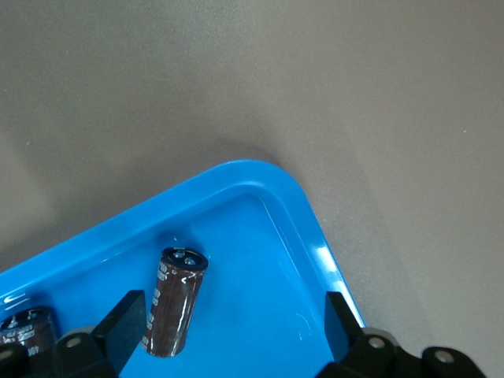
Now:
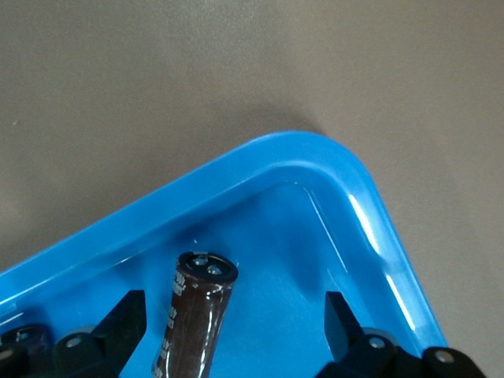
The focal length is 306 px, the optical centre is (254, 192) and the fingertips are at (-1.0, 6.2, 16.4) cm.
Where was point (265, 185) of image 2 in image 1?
[230, 197]
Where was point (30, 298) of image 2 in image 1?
[36, 287]
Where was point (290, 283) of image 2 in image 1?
[250, 271]
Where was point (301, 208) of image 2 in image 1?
[258, 214]
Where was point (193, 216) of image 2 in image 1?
[173, 221]
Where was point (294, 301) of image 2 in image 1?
[253, 286]
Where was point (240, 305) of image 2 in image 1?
[210, 288]
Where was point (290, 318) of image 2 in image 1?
[250, 299]
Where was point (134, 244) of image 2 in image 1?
[125, 242]
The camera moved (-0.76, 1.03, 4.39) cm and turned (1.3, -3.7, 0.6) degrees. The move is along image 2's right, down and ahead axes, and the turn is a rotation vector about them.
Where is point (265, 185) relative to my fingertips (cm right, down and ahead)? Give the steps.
Match in image 1: (230, 197)
Lens distortion: small
Without the rotation = (230, 197) rotated by (-1.3, 3.7, -0.6) degrees = (250, 204)
Disparity in y = 204 - 185 = 19 px
Pixels from centre = 204 - 192 = 12 px
Depth = (focal length × move down - pixels from centre × move ahead) / disparity = (306 × 1.03 - 12 × 4.39) / 19 = (315.18 - 52.68) / 19 = 262.5 / 19 = 13.8 cm
Right of the camera = (x - centre x) × depth / focal length = (265 - 254) × 13.8 / 306 = 0.5 cm
Down from the camera = (y - centre y) × depth / focal length = (185 - 192) × 13.8 / 306 = -0.3 cm
From the fingertips = (right, down, depth) - fingertips = (0.5, -0.3, 13.8) - (-1.0, 6.2, 16.4) = (1.5, -6.5, -2.6) cm
If I closed now, would that point be between the fingertips? no
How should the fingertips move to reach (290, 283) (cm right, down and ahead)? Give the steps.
Match in image 1: (250, 271)
Lens distortion: small
Without the rotation = (250, 271) rotated by (-1.3, 3.7, -0.6) degrees = (271, 278)
Disparity in x = 271 - 290 = -19 px
Pixels from centre = 271 - 254 = 17 px
Depth = (focal length × move right - pixels from centre × move ahead) / disparity = (306 × (-0.76) - 17 × 4.39) / (-19) = (-232.56 - 74.63) / (-19) = -307.19 / (-19) = 16.2 cm
Right of the camera = (x - centre x) × depth / focal length = (290 - 254) × 16.2 / 306 = 1.9 cm
Down from the camera = (y - centre y) × depth / focal length = (283 - 192) × 16.2 / 306 = 4.8 cm
From the fingertips = (right, down, depth) - fingertips = (1.9, 4.8, 16.2) - (-1.0, 6.2, 16.4) = (2.9, -1.4, -0.2) cm
If I closed now, would that point be between the fingertips? maybe
